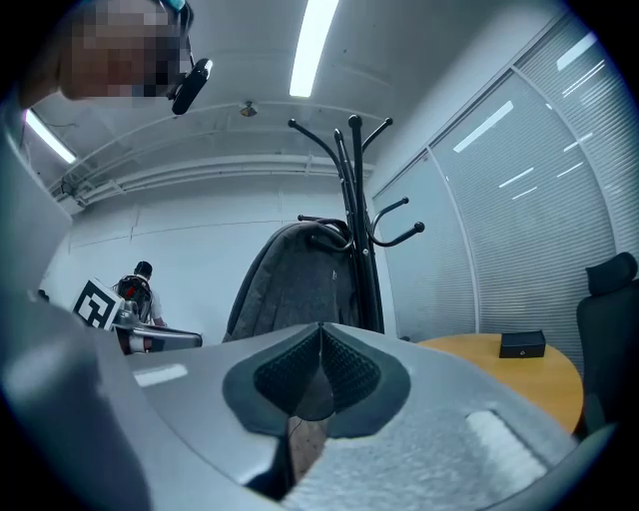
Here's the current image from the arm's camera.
Need depth of point (203, 140) from the camera.
(1) 0.62m
(2) 0.40m
(3) 0.95m
(4) 1.48m
Answer: 4
what is distance of point (414, 327) to the camera
(1) 0.77m
(2) 1.44m
Answer: 2
Measure how far point (245, 217) and point (324, 131) are from each other.
(1) 1.17m
(2) 0.83m
(3) 1.64m
Answer: 3
distance camera point (245, 217)
(1) 5.38m
(2) 3.77m
(3) 2.64m
(4) 1.85m
Answer: 4
What is the distance between point (414, 327) and point (252, 193), measured point to point?
(1) 0.66m
(2) 5.45m
(3) 2.70m
(4) 1.33m
Answer: 3
